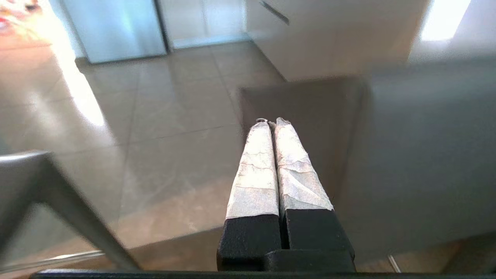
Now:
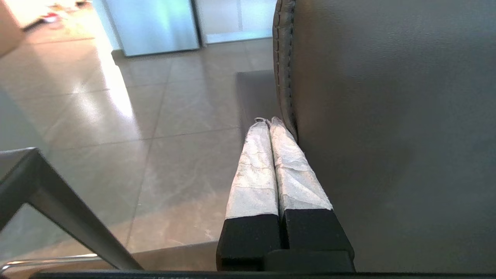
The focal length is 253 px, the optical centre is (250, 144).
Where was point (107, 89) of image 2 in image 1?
[71, 97]
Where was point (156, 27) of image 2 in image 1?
[121, 33]
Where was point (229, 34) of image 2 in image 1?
[195, 39]
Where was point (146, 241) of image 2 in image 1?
[133, 239]
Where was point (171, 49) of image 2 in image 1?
[137, 55]
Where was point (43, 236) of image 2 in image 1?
[24, 245]
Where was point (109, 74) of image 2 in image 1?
[73, 82]
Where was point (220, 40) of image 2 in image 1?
[187, 46]
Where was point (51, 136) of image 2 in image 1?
[18, 147]
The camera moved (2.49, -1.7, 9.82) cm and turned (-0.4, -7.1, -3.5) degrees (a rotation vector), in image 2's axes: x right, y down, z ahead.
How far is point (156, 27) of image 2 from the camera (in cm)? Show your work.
In image 1: (121, 33)
Lens distortion: small
With the camera's turn undone = (121, 33) rotated by (0.4, 7.1, 3.5) degrees = (165, 30)
Shift in x = 165 - 156 = 9 px, too small to triangulate
Depth by eye ≈ 189.9 cm
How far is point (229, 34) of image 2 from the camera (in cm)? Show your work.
In image 1: (195, 39)
Lens distortion: small
With the camera's turn undone = (195, 39) rotated by (0.4, 7.1, 3.5) degrees = (233, 37)
Shift in x = 233 - 229 = 4 px, too small to triangulate
Depth by eye ≈ 211.6 cm
